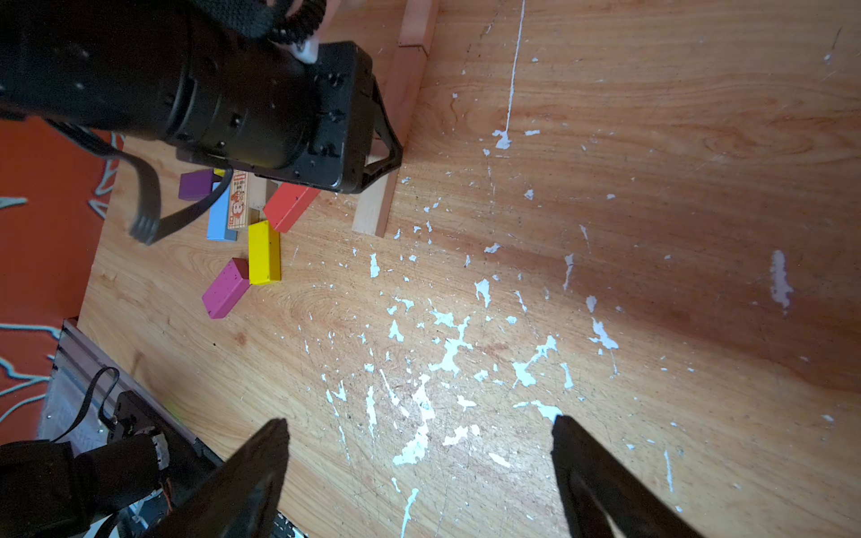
Moving forward 10 cm along where it's aimed, does the hand stay short of the red block at (291, 198)? Return JSON.
=> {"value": true}
How far off is the yellow block at (264, 240) from the hand's fingertips, in centimetres? Roughly is fine. Return JSON.
=> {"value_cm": 27}
Is the separation between the magenta block at (225, 292) and the tool tip below 40 cm? Return JSON.
=> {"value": true}
